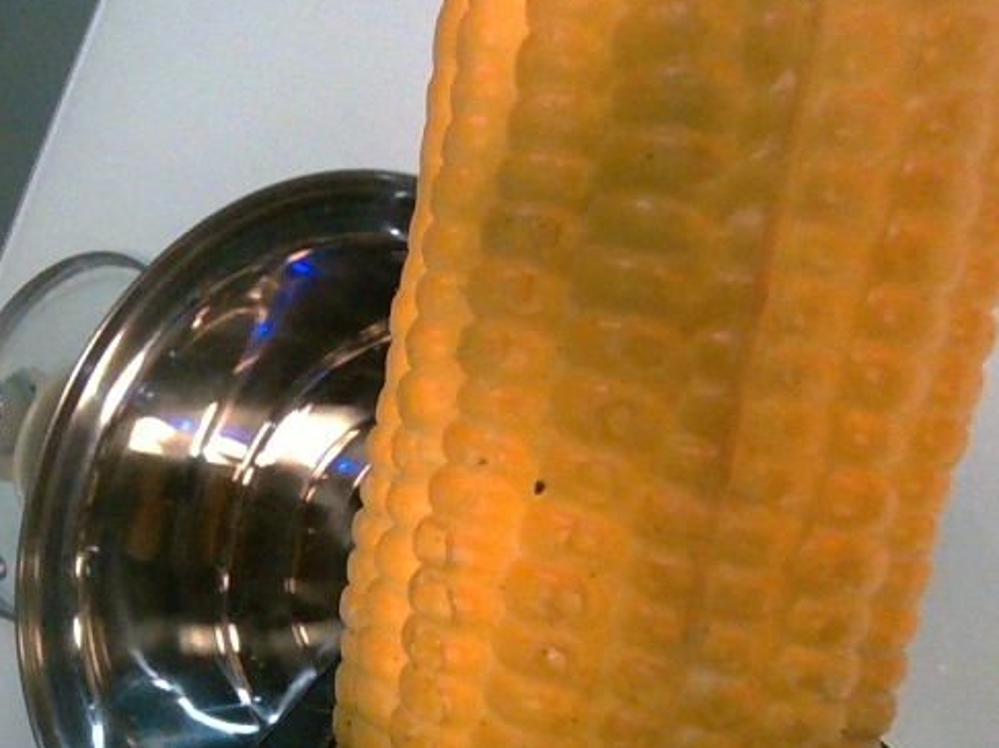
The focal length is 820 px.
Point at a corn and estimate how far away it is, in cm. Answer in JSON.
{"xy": [656, 502], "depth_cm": 5.9}
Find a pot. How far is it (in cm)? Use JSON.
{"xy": [183, 539], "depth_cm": 35.3}
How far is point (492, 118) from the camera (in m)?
0.063
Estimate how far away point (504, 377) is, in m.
0.062
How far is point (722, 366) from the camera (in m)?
0.058
